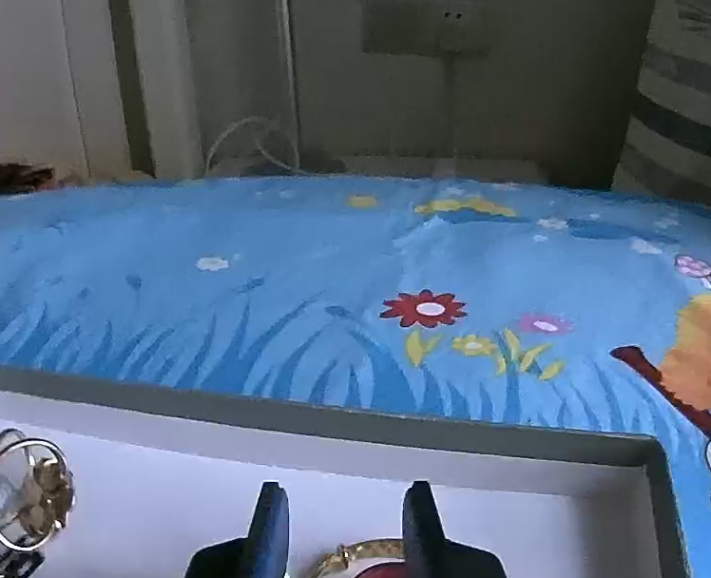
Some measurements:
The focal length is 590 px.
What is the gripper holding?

Nothing clearly; its jaws are open

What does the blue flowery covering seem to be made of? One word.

Fabric

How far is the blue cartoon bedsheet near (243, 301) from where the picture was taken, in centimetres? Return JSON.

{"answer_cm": 30.5}

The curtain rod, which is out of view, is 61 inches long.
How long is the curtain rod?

61 inches

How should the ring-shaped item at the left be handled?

Gently, with a light grip

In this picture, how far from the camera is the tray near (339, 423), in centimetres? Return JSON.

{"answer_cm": 19.1}

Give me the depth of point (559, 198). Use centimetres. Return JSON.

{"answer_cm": 40.6}

